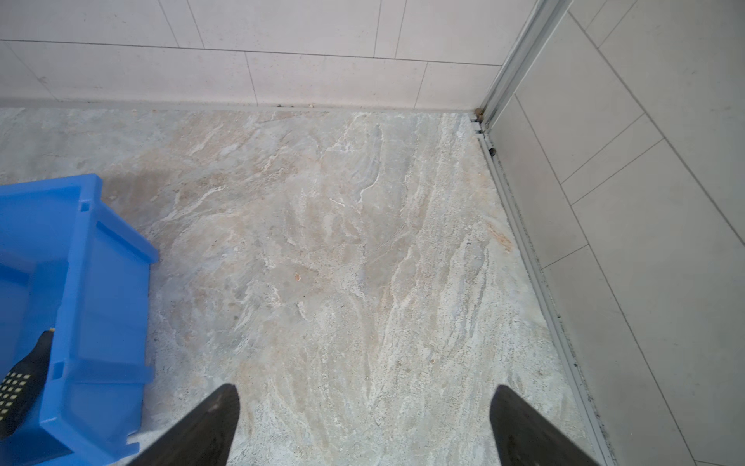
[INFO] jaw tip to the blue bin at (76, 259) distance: 280 millimeters
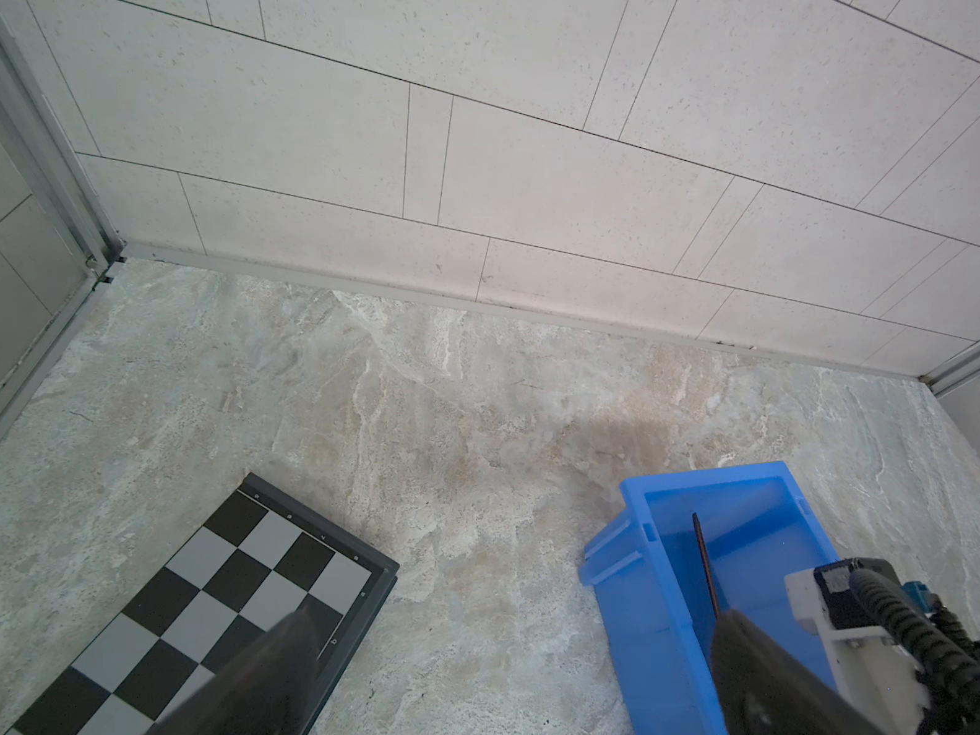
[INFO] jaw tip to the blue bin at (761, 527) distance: 327 millimeters
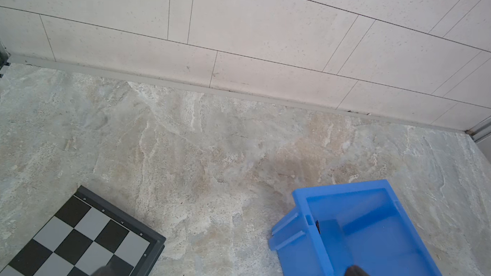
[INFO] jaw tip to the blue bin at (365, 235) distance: 336 millimeters
